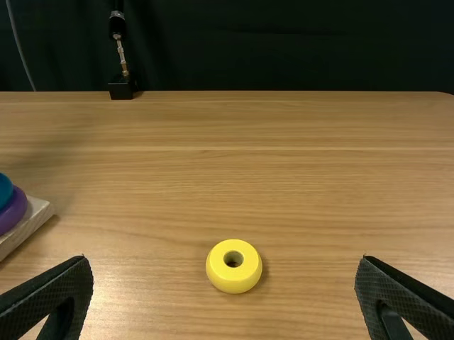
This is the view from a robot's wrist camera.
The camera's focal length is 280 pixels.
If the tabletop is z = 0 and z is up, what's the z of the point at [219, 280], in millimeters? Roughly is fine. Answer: around 17 millimetres
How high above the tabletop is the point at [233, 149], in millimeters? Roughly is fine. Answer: around 0 millimetres
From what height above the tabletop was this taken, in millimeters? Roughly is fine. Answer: around 228 millimetres
